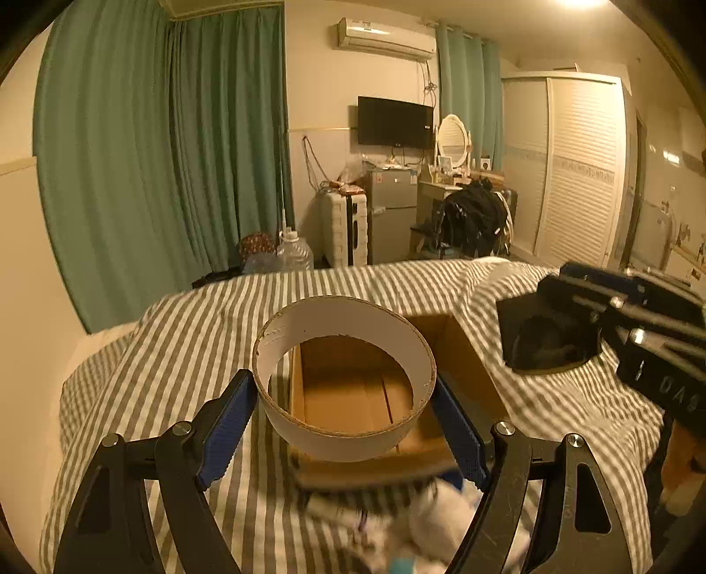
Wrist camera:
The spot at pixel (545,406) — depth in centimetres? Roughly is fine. ~26 centimetres.
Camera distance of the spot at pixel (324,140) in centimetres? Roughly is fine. ~193 centimetres.
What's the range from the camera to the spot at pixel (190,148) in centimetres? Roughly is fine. ~165 centimetres.
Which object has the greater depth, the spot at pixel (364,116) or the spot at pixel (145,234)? The spot at pixel (364,116).
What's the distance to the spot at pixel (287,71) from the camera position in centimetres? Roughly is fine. ~156 centimetres.
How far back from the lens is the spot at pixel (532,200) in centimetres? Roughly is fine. ~208 centimetres.
